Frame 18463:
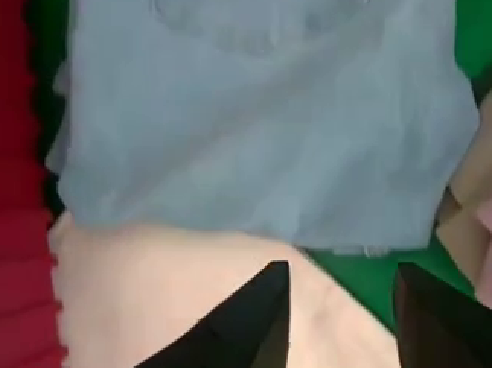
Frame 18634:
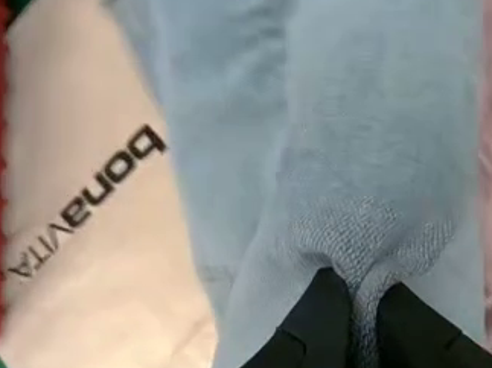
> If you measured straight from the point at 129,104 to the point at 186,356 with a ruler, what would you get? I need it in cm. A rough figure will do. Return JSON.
{"result_cm": 21}
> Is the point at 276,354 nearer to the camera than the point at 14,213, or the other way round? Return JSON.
{"result": "point at 276,354"}
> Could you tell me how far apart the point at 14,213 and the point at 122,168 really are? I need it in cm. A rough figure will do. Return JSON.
{"result_cm": 11}
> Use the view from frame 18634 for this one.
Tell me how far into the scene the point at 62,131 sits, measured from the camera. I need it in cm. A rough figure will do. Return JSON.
{"result_cm": 43}
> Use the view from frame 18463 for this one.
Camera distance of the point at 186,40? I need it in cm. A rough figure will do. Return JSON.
{"result_cm": 30}
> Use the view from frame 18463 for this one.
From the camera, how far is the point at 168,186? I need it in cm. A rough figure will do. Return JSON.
{"result_cm": 30}
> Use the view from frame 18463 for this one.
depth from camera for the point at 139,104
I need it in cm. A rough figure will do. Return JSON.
{"result_cm": 30}
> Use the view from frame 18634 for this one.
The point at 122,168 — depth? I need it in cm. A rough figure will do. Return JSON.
{"result_cm": 41}
